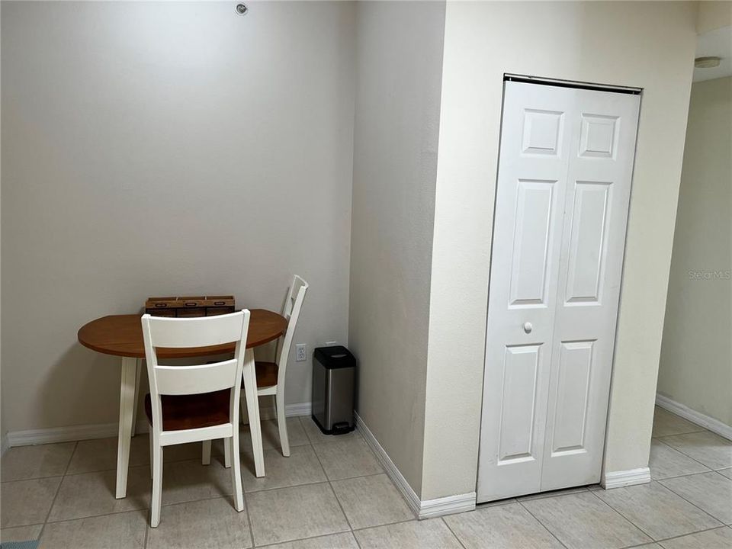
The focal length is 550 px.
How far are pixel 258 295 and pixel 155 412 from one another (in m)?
1.17

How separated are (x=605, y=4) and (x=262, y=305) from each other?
2376 mm

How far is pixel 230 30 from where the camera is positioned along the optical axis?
306 cm

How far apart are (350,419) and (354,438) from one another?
0.40ft

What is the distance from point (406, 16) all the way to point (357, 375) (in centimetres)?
202

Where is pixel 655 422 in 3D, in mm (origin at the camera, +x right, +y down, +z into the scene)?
(1902, 975, 3586)

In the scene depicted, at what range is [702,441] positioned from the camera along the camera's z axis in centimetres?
333

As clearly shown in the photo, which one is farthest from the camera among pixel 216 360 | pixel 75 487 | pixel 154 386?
pixel 216 360

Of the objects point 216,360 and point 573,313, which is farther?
point 216,360

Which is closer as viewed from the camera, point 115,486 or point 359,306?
point 115,486

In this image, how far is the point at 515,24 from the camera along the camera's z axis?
2258 millimetres

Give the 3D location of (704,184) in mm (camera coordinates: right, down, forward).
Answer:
(2178, -577, 3514)

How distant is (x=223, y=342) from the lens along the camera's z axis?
230 cm

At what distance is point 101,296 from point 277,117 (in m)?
1.43

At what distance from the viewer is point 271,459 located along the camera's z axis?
9.73ft

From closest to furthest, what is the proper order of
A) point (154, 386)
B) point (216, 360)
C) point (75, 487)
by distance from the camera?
1. point (154, 386)
2. point (75, 487)
3. point (216, 360)

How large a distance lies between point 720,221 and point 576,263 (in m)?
1.55

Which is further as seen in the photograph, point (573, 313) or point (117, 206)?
point (117, 206)

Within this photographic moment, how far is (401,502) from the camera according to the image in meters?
2.59

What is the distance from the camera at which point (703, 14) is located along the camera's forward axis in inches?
97.6

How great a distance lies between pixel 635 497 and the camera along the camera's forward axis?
269 centimetres

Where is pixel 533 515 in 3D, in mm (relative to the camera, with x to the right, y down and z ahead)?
(769, 1105, 2506)

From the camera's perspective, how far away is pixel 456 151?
227 cm
